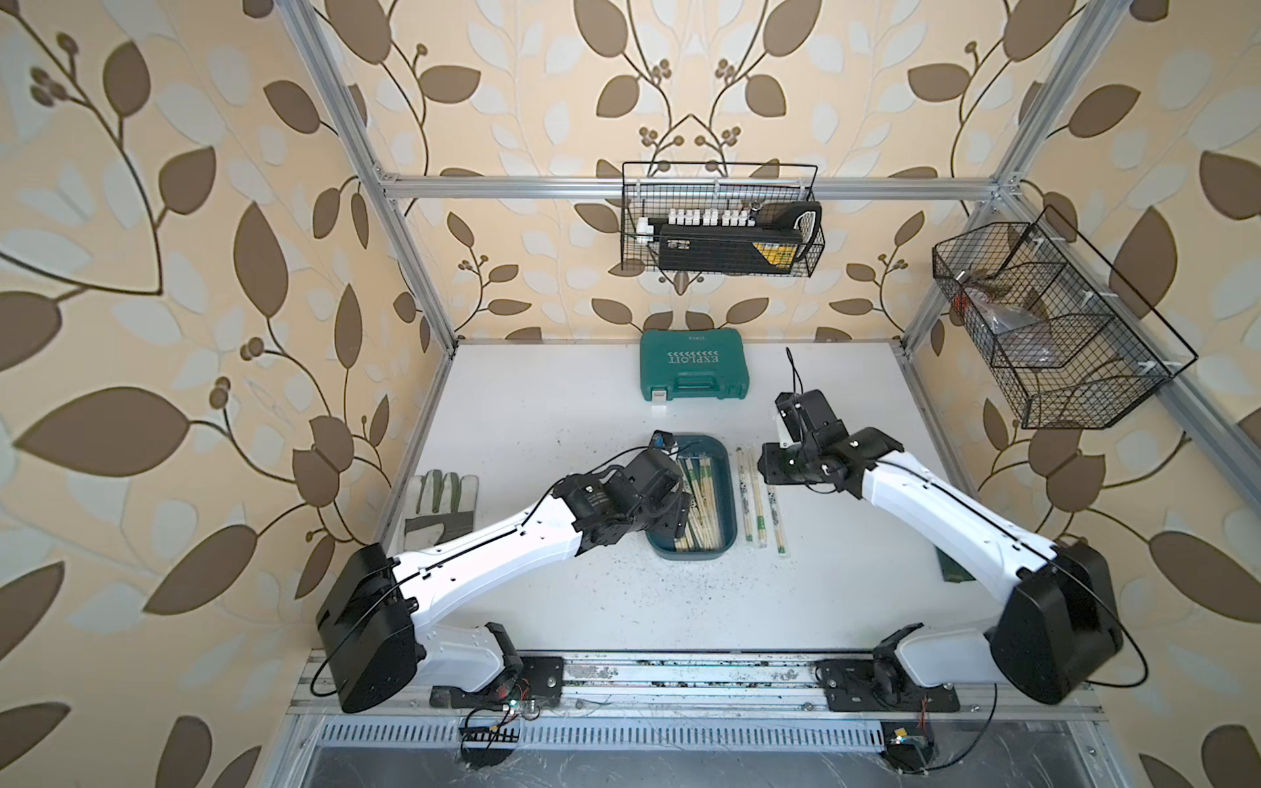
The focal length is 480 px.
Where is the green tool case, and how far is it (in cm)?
(676, 363), 111.7 cm
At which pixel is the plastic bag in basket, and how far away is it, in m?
(1021, 335), 0.712 m
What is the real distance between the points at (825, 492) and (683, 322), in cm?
62.2
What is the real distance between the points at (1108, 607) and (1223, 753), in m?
0.43
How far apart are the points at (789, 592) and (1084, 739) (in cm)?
44.9
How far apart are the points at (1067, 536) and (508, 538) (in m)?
0.90
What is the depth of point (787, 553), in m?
0.89
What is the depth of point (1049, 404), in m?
0.65
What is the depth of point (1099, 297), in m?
0.70
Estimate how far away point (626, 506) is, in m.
0.59
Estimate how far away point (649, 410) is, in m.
1.11
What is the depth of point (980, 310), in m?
0.75
